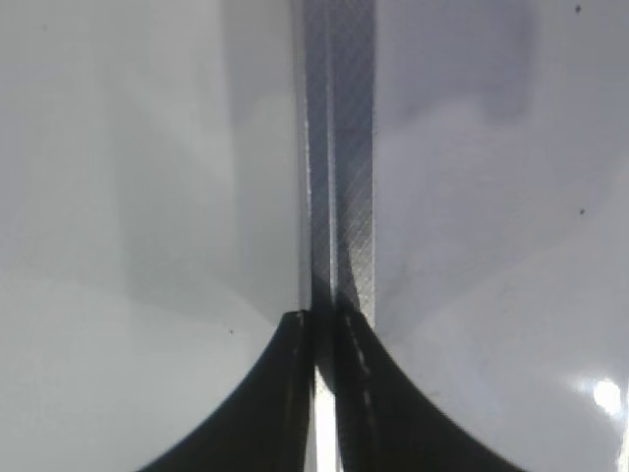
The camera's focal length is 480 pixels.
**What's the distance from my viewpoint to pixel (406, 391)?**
3.2 inches

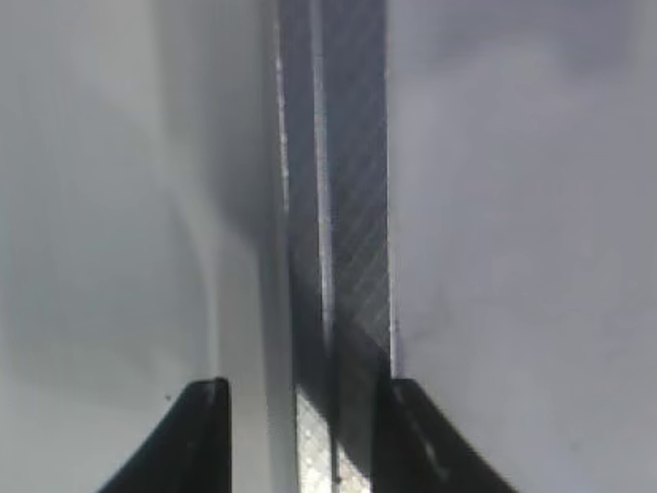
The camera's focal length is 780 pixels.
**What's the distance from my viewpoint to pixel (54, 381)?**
4.9 inches

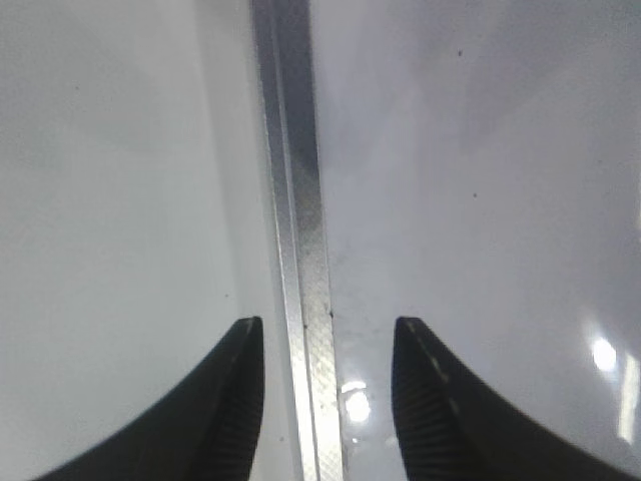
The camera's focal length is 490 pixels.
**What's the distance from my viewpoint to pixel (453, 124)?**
6.5 inches

